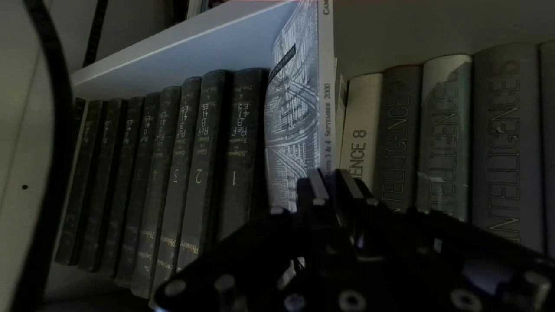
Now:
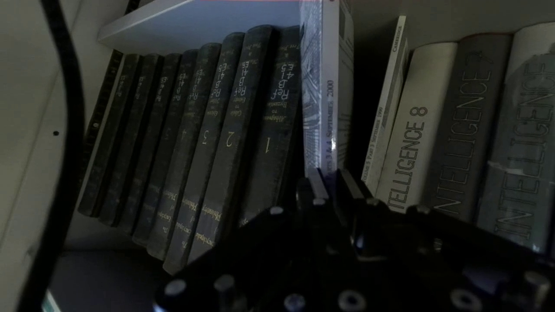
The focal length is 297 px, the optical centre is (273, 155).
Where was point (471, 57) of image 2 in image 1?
[394, 86]
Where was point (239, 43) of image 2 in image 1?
[197, 86]
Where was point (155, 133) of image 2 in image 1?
[127, 175]
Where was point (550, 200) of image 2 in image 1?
[464, 200]
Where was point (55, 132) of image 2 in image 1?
[24, 186]
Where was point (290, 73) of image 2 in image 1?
[246, 111]
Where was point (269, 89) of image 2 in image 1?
[229, 127]
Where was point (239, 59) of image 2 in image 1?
[199, 101]
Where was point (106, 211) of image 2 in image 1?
[85, 257]
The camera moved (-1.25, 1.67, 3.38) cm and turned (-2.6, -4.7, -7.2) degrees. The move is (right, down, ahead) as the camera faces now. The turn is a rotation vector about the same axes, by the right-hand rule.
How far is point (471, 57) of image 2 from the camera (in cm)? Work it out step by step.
Same point in image 1: (394, 86)
Lens distortion: small
Corrected for the turn = (394, 86) rotated by (2.6, 4.7, 7.2) degrees = (434, 87)
Parallax in x = 434 - 471 = -37 px
Pixels from centre = 434 - 273 = 161 px
Depth = (focal length × move right - pixels from centre × move ahead) / parallax = (297 × (-1.25) - 161 × 3.38) / (-37) = (-371.25 - 544.18) / (-37) = -915.43 / (-37) = 24.7 cm
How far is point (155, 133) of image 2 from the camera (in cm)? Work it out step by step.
Same point in image 1: (127, 175)
Lens distortion: small
Corrected for the turn = (127, 175) rotated by (2.6, 4.7, 7.2) degrees = (156, 145)
Parallax in y = 145 - 133 = 12 px
Pixels from centre = 145 - 155 = -10 px
Depth = (focal length × move down - pixels from centre × move ahead) / parallax = (297 × 1.67 - (-10) × 3.38) / 12 = (495.99 - (-33.8)) / 12 = 529.79 / 12 = 44.1 cm
